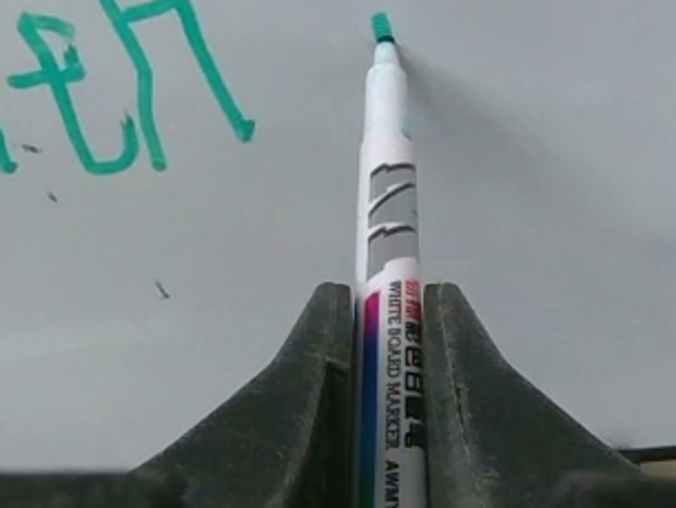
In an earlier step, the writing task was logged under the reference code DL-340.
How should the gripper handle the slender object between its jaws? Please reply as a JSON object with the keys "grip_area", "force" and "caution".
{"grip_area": "the barrel", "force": "firm but moderate", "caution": "avoid pressing the far end hard against the surface"}
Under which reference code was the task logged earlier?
Reference code DL-340.
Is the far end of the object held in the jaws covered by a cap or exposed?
The far end is exposed, with no cap on it.
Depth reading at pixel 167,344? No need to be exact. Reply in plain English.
25 centimeters.
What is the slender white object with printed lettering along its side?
It is a whiteboard marker.
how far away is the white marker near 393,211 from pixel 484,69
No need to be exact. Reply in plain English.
5 centimeters
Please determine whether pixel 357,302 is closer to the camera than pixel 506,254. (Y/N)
Y
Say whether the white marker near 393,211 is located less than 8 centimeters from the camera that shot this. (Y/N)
N
